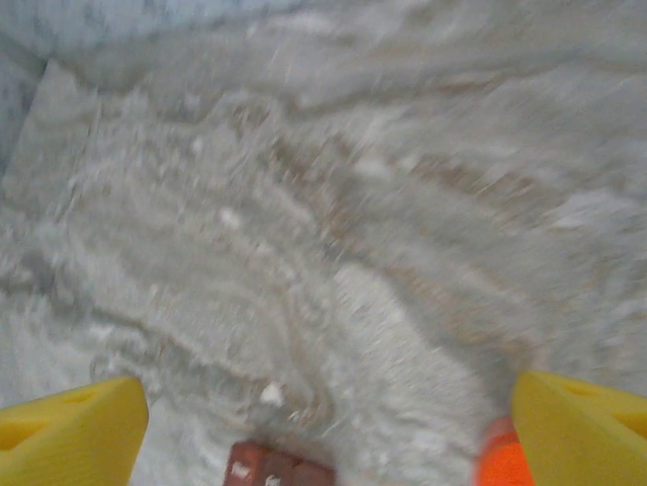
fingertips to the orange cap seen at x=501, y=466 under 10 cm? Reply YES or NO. NO
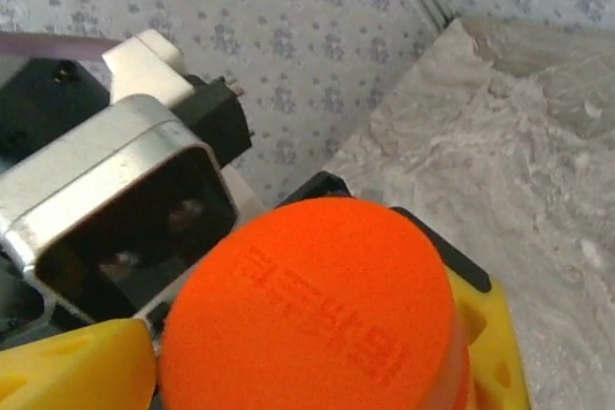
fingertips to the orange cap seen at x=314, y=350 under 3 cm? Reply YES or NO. YES
